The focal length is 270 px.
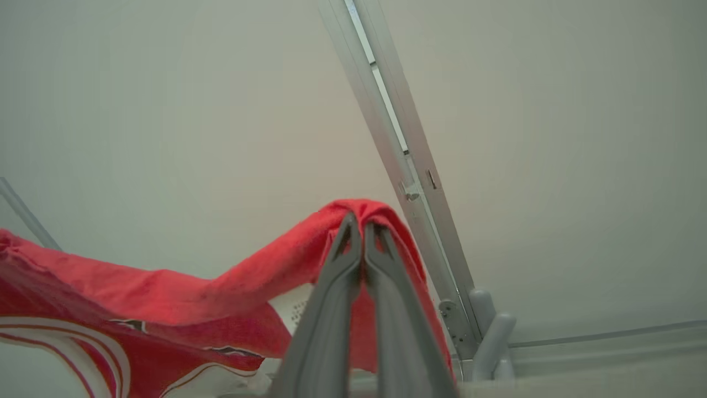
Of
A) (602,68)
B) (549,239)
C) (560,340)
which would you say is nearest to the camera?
(602,68)

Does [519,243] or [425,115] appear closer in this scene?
[425,115]

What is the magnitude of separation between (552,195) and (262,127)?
1.610ft

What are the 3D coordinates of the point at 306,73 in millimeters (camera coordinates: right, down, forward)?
(-73, -196, 429)

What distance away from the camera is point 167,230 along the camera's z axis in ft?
2.040

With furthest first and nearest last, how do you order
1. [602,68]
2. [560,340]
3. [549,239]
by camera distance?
[560,340]
[549,239]
[602,68]

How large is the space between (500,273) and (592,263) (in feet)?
0.477

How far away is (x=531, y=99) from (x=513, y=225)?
200 millimetres

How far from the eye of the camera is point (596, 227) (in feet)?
1.385

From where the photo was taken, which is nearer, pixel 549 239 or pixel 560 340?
pixel 549 239

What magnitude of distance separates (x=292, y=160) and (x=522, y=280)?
1.536 feet

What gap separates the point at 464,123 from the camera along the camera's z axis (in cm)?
41.3

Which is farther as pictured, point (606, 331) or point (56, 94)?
point (56, 94)

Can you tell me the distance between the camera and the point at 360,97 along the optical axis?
428mm

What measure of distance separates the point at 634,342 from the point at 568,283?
16.6cm

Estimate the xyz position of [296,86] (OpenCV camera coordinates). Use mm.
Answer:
(-90, -180, 440)

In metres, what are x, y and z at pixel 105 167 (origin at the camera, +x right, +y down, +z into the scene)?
(-0.550, -0.068, 0.589)

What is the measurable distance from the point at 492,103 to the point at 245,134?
41.1 cm

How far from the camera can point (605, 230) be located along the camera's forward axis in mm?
421

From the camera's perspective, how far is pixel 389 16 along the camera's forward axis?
1.235 feet

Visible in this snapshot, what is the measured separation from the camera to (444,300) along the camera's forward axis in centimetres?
53.7

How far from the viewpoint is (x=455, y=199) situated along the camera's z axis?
1.508 ft

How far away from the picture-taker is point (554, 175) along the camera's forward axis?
0.410 metres
